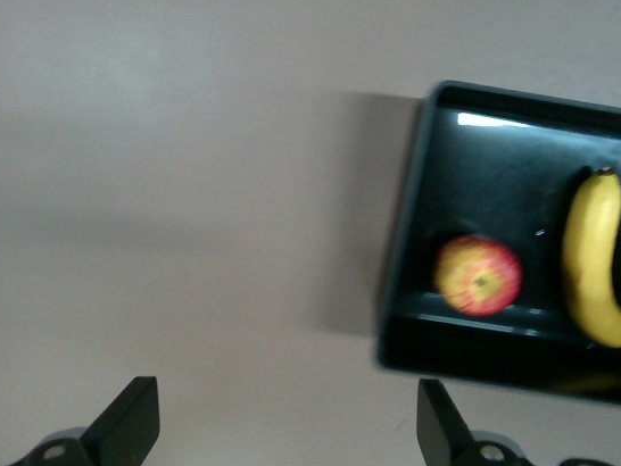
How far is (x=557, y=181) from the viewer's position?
42.8 centimetres

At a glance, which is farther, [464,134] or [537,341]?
[537,341]

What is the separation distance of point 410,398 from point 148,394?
0.418 metres

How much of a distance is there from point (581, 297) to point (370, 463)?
0.306 metres

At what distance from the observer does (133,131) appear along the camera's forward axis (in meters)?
0.439

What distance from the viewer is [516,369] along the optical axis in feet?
1.326

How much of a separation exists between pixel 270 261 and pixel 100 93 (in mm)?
236

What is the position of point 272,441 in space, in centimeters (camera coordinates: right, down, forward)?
(-4.6, 25.0, 52.4)

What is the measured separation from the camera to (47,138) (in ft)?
1.460

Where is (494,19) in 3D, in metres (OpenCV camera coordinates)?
(0.166, -0.193, 0.395)

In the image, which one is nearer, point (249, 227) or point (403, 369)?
point (403, 369)

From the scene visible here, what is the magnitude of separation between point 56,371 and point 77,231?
17.8cm

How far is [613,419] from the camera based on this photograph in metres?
0.493

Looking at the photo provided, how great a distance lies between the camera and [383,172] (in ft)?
1.432

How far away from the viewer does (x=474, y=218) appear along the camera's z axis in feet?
1.453

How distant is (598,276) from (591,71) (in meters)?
0.192

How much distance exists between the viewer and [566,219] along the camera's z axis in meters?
0.438

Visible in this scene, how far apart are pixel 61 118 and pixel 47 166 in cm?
5.3

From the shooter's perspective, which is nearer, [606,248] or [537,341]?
[606,248]

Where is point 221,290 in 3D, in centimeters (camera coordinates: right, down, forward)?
(-9.7, 6.2, 47.8)

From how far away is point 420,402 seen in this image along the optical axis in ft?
0.480
